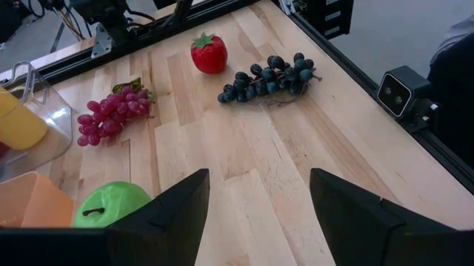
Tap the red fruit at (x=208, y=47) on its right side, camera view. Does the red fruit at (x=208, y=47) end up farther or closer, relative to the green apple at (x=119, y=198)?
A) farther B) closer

B

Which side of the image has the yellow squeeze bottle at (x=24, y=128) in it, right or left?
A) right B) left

B

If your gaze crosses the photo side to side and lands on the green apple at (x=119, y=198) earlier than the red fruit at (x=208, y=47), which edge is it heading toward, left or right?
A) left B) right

B

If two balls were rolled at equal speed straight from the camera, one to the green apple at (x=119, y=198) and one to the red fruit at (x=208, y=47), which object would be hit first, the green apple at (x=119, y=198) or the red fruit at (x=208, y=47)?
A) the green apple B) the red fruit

A

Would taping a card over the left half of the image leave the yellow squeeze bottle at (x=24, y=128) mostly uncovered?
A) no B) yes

A

